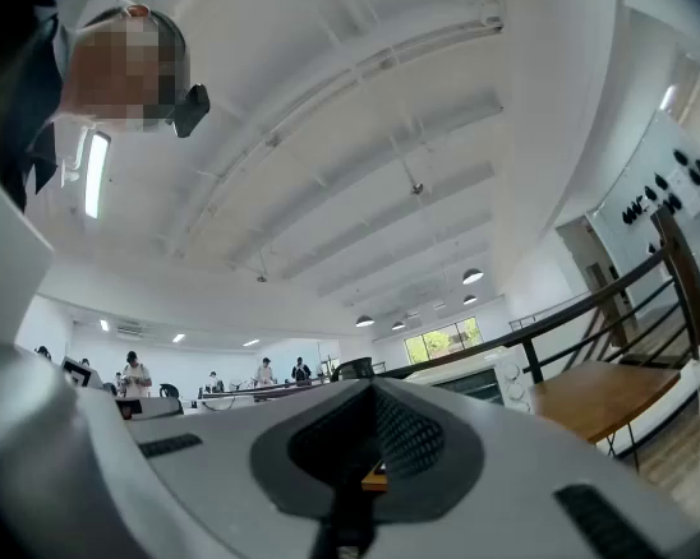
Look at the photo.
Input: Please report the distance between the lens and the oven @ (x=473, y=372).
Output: 1.6 ft
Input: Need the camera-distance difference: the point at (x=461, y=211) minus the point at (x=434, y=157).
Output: 3.4 ft
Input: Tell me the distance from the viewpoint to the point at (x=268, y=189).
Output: 8.7 ft
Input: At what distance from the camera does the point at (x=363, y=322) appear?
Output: 16.8 ft
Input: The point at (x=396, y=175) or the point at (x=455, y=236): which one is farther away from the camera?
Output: the point at (x=455, y=236)
